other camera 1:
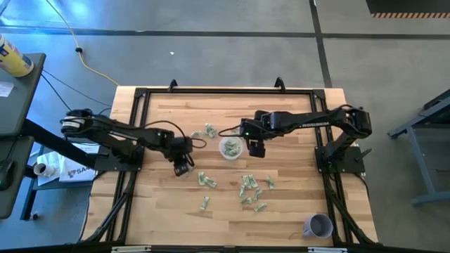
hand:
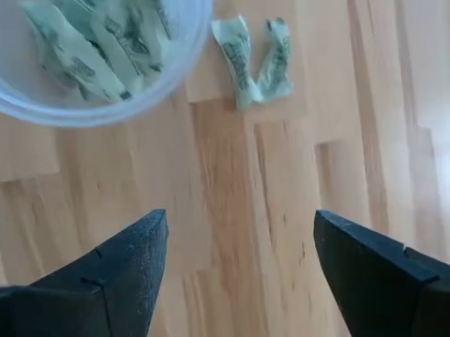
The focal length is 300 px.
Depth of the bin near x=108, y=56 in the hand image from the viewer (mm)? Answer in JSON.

{"value_mm": 164}

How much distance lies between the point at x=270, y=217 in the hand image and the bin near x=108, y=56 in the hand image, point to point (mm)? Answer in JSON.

{"value_mm": 153}

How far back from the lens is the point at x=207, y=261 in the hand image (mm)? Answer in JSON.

{"value_mm": 219}

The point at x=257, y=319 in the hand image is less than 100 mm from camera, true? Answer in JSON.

{"value": false}

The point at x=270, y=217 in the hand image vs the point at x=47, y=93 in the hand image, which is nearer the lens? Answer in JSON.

{"value": "point at x=47, y=93 in the hand image"}

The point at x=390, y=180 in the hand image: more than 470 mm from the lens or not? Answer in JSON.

{"value": false}

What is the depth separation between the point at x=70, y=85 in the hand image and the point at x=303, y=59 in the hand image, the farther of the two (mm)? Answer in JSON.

{"value_mm": 42}

